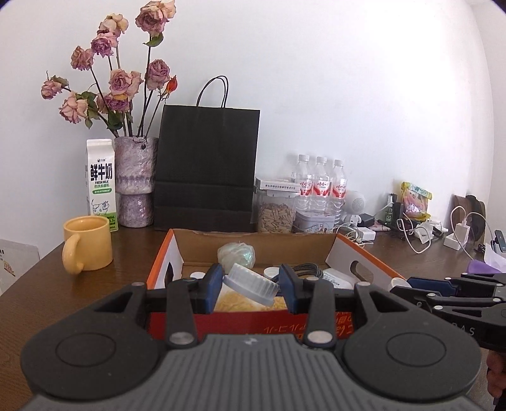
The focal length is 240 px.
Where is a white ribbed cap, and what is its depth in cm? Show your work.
Pixel: (253, 284)
Edges: (245, 297), (257, 273)
Size in the image = √((257 - 245)² + (297 - 273)²) = 27 px
True size ≈ 1.7 cm
Distance from the camera = focal length × true size / size in the image = 240 × 1.7 / 27 = 15.1 cm
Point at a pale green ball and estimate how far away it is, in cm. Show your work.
Pixel: (237, 254)
Edges: (217, 260), (254, 253)
Size in the image = √((254 - 217)² + (260 - 253)²) = 38 px
True size ≈ 6.5 cm
Distance from the camera = focal length × true size / size in the image = 240 × 6.5 / 38 = 41.1 cm
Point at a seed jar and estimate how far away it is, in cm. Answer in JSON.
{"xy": [275, 211], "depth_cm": 63.0}
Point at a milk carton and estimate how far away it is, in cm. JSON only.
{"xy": [100, 183], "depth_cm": 48.9}
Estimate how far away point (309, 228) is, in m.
0.638
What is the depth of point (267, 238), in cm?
43.8
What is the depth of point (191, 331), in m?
0.062
